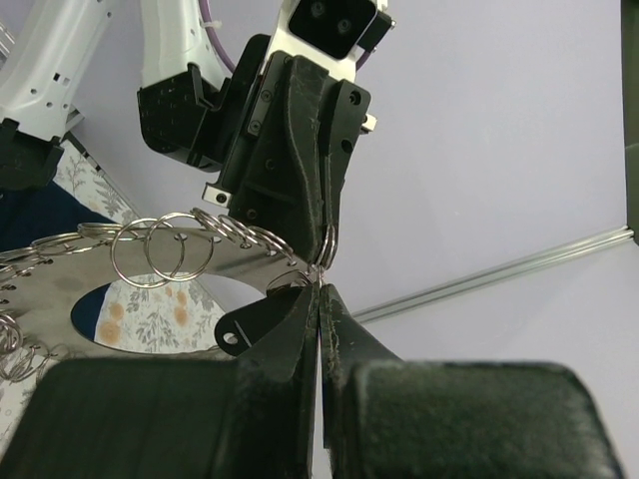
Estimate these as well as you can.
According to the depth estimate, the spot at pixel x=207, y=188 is 8.8 inches from the camera.
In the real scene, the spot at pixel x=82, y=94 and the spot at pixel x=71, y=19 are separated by 13.9 inches, point to point.
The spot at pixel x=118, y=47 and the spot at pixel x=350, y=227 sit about 21.6 inches from each other.
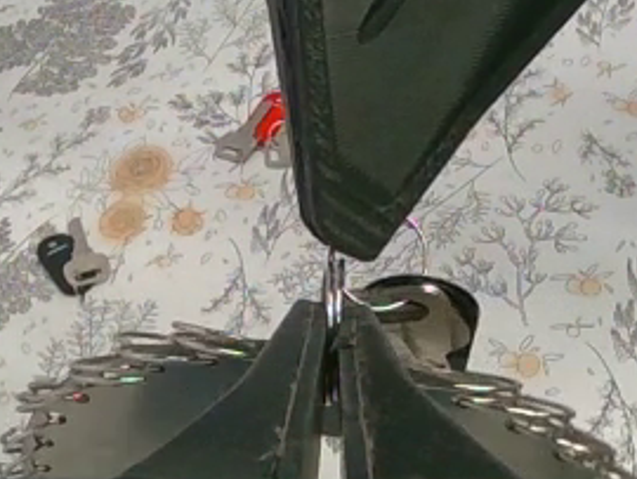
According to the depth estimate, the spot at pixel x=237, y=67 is 24.2 inches from the camera.
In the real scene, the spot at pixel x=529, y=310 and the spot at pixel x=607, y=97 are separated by 6.6 inches, point to point.
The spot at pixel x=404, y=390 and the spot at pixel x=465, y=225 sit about 16.1 inches from each other.
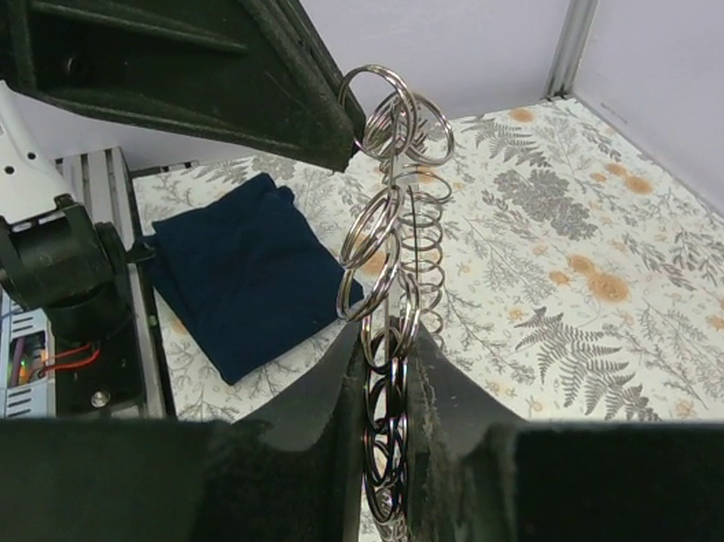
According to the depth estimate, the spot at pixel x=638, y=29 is 29.9 inches from the camera.
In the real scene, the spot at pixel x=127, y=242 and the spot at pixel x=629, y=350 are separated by 21.8 inches, point to point.
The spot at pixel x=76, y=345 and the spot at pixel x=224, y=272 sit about 5.8 inches from each other.
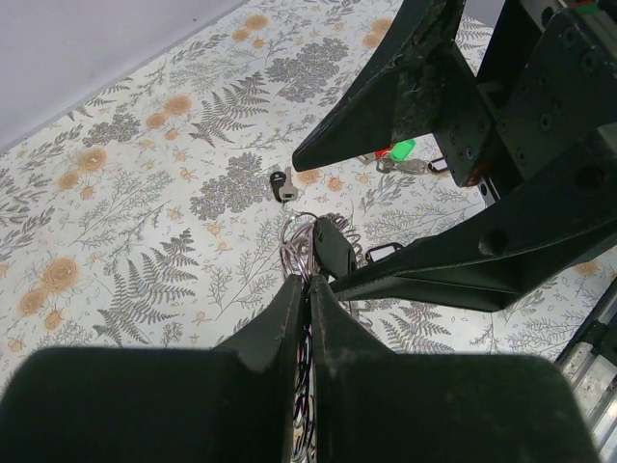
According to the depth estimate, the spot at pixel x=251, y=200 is 19.2 inches from the camera.
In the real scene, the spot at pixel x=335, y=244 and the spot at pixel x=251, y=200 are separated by 13.2 inches, point to point.
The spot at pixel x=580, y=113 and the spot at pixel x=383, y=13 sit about 25.2 inches from each other.
